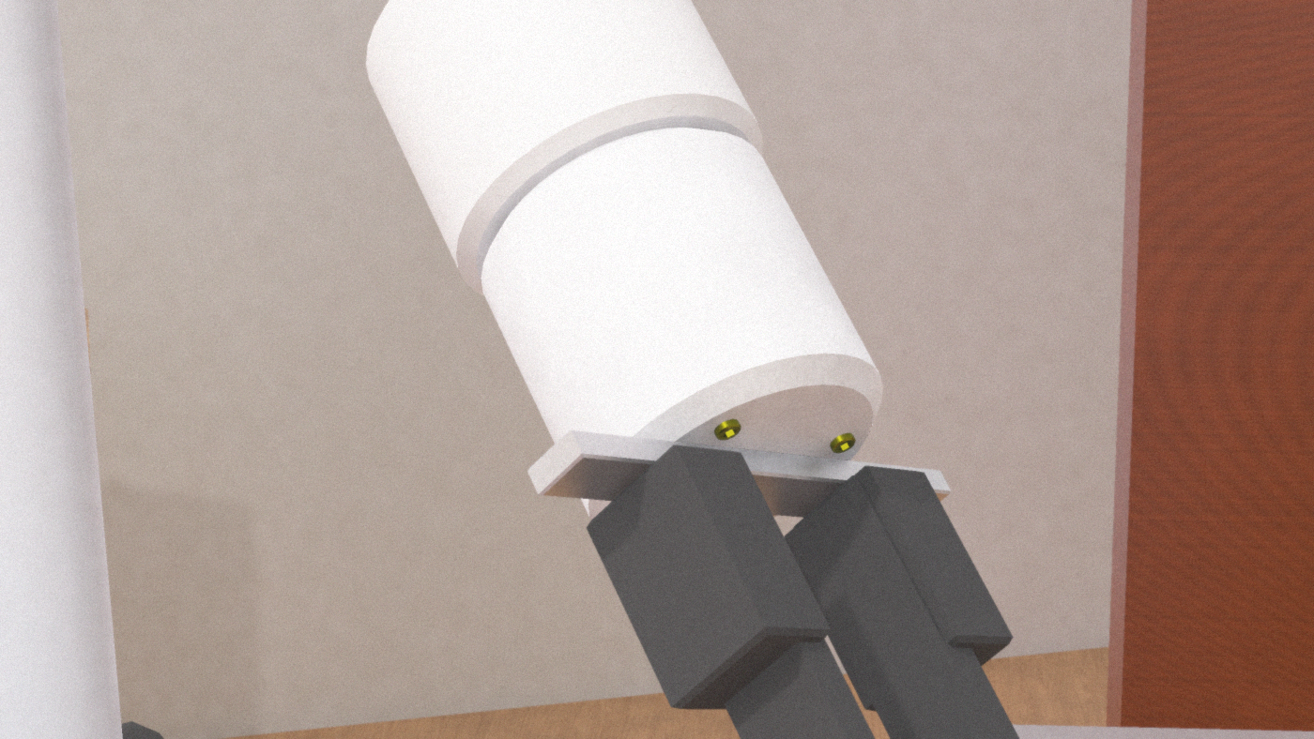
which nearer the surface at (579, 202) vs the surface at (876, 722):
The surface at (579, 202)
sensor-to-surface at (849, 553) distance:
0.58 m
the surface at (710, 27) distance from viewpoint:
3.43 m
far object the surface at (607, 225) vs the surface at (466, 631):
The surface at (466, 631)
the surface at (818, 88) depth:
3.48 m
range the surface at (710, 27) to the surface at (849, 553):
2.88 m
